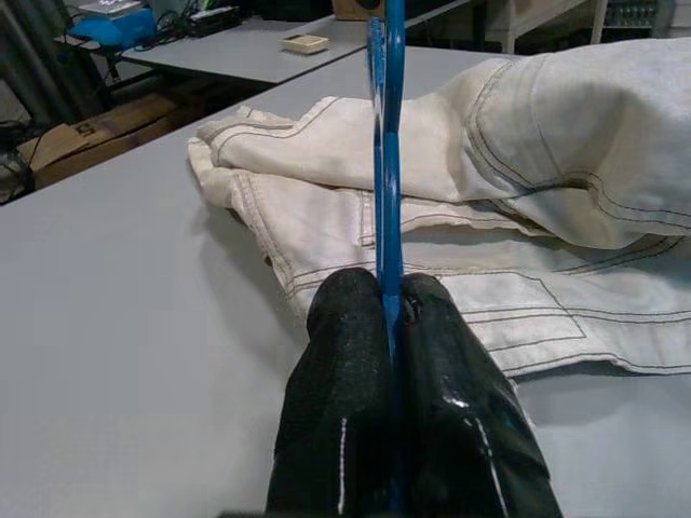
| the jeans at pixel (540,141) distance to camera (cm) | 23.8 |
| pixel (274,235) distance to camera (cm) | 25.0 |
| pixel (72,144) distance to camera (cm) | 105.5 |
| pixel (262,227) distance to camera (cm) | 25.7 |
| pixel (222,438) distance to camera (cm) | 21.9 |
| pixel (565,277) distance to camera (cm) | 24.4 |
